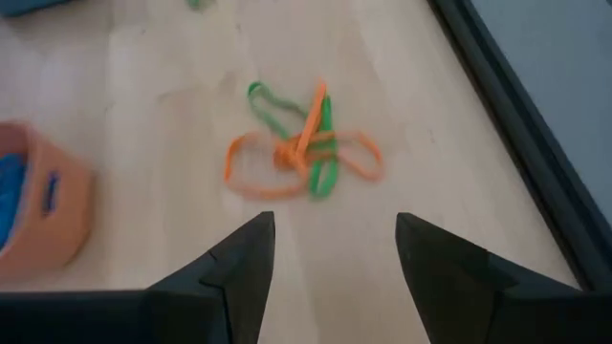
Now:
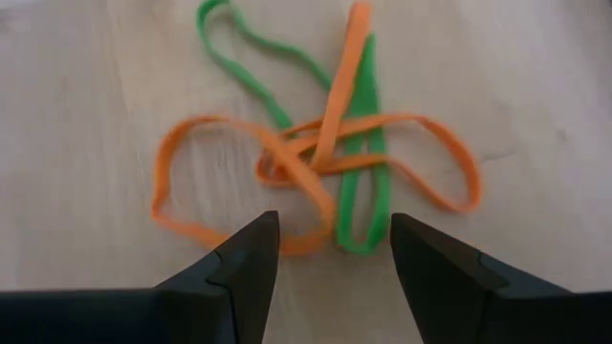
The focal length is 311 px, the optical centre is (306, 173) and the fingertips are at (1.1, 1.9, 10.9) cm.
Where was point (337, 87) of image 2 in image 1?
[308, 122]
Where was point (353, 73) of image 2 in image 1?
[317, 112]
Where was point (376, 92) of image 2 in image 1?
[331, 120]
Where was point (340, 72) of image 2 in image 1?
[310, 115]
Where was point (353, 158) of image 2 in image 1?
[318, 151]
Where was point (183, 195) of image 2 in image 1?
[238, 172]
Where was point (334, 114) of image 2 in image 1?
[307, 131]
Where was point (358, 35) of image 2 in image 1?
[318, 99]
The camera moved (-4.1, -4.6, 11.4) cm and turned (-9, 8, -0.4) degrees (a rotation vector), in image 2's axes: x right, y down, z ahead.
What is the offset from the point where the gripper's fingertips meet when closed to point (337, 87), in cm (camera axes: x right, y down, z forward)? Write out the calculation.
Same point in image 1: (308, 122)
Lens distortion: small
With the camera's turn undone = (308, 122) rotated by (9, -8, 0.4) degrees = (264, 69)
Shift in x = 264 - 337 = -73 px
Pixels from centre = 264 - 306 = -42 px
Depth = (focal length * move right - pixels from centre * move ahead) / shift = (311 * (-4.1) - (-42) * 11.4) / (-73) = (-1275.1 - (-478.8)) / (-73) = -796.3 / (-73) = 10.9 cm
Right of the camera = (x - centre x) * depth / focal length = (337 - 306) * 10.9 / 311 = 1.1 cm
Down from the camera = (y - centre y) * depth / focal length = (87 - 173) * 10.9 / 311 = -3.0 cm
Offset = (right, down, depth) - fingertips = (1.1, -3.0, 10.9) - (1.1, 1.9, 10.9) = (0.0, -4.9, 0.0) cm
Is that point where the fingertips would close? no
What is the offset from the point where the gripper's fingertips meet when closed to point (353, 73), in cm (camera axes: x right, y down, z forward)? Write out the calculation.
Same point in image 1: (317, 112)
Lens distortion: small
With the camera's turn undone = (317, 112) rotated by (9, -8, 0.4) degrees = (274, 59)
Shift in x = 274 - 353 = -79 px
Pixels from centre = 274 - 306 = -32 px
Depth = (focal length * move right - pixels from centre * move ahead) / shift = (311 * (-4.1) - (-32) * 11.4) / (-79) = (-1275.1 - (-364.8)) / (-79) = -910.3 / (-79) = 11.5 cm
Right of the camera = (x - centre x) * depth / focal length = (353 - 306) * 11.5 / 311 = 1.7 cm
Down from the camera = (y - centre y) * depth / focal length = (73 - 173) * 11.5 / 311 = -3.7 cm
Offset = (right, down, depth) - fingertips = (1.7, -3.7, 11.5) - (1.1, 1.9, 10.9) = (0.6, -5.6, 0.6) cm
Is that point where the fingertips would close? no
